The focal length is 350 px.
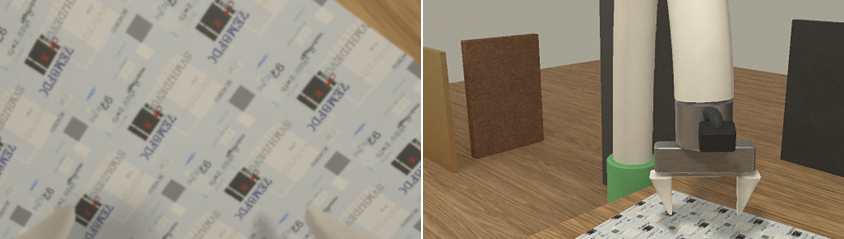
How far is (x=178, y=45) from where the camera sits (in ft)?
0.49

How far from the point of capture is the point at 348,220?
0.584ft

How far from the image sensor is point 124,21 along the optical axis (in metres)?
0.14

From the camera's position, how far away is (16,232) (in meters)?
0.17

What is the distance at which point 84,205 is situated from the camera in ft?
0.54

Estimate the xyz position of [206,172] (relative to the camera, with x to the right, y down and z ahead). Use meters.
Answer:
(-0.002, 0.025, 0.165)

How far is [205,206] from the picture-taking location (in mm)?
170

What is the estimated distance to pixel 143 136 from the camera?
0.517ft

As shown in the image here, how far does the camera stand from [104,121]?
15.4cm

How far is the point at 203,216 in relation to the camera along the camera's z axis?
0.17 meters

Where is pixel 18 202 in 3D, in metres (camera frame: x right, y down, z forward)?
(-0.093, 0.040, 0.161)
